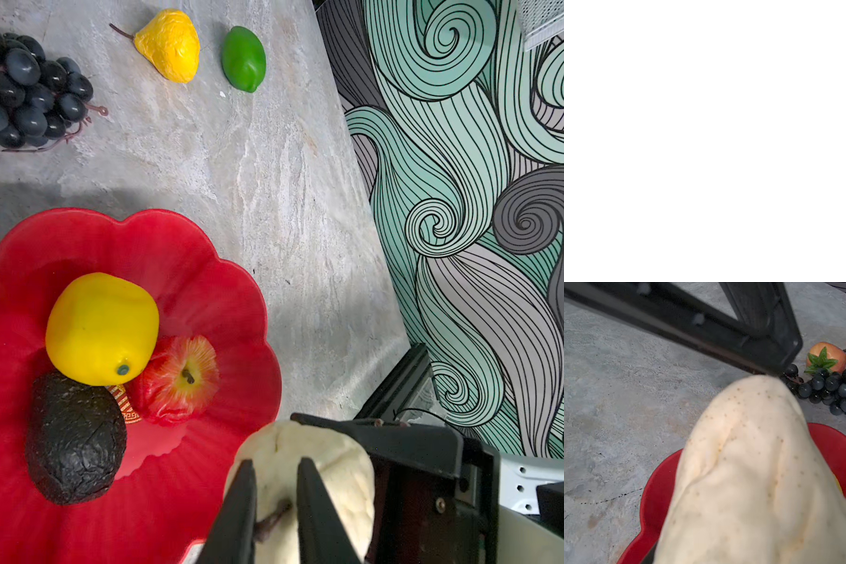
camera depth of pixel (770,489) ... 6.3 centimeters
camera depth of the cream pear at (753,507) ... 6.1 centimeters
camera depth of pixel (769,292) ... 7.5 centimeters
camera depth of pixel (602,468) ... 31.2 centimeters
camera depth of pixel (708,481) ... 6.9 centimeters
